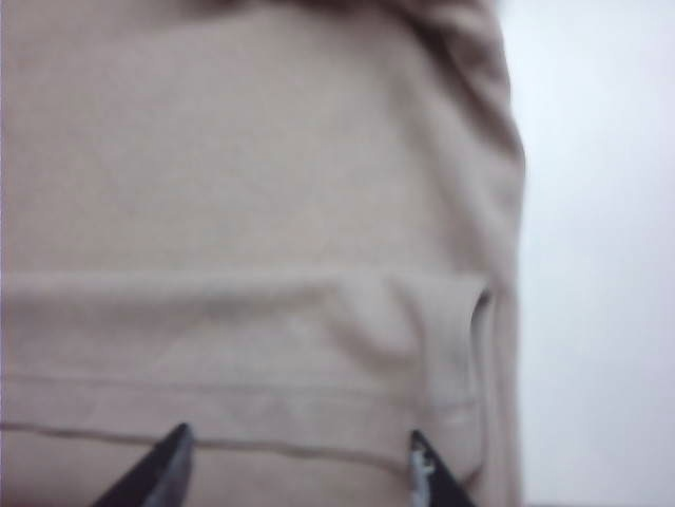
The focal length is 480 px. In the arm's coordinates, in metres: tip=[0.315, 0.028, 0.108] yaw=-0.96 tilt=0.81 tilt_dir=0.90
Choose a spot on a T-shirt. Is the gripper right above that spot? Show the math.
T-shirt: pixel (233, 158)
Going straight down, the gripper lands at: (383, 404)
Gap right in the image ≈ -0.062 m
Gap up in the image ≈ 0.096 m
Image right, in the arm's axes = (cos(yaw), sin(yaw)) = (cos(-0.96), sin(-0.96)) = (0.574, -0.819)
Image up, in the arm's axes = (-sin(yaw), cos(yaw)) = (0.819, 0.574)
Move = gap right * image right + gap up * image up = -0.062 * (0.574, -0.819) + 0.096 * (0.819, 0.574) = (0.043, 0.106) m
Goal = tip + move = (0.315, 0.028) + (0.043, 0.106) = (0.358, 0.134) m
Distance to move = sqrt(0.043^2 + 0.106^2) = 0.114 m
Lined up (within 0.02 m)? 0.114 >= 0.02, so no
